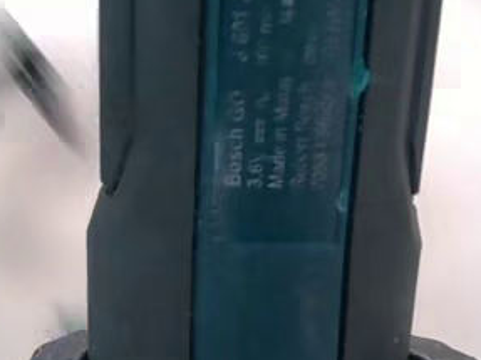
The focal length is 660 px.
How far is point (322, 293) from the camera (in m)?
0.06
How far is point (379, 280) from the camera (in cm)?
6.6
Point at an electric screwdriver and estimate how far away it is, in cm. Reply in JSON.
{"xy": [272, 0], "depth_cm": 5.8}
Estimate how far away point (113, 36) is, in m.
0.06
